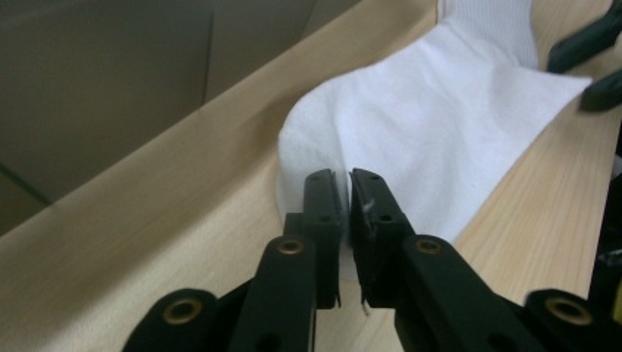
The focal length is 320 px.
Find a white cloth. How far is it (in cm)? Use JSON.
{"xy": [430, 119], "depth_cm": 15.9}
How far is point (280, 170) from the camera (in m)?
0.117
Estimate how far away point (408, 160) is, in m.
0.135
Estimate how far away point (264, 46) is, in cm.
12.9
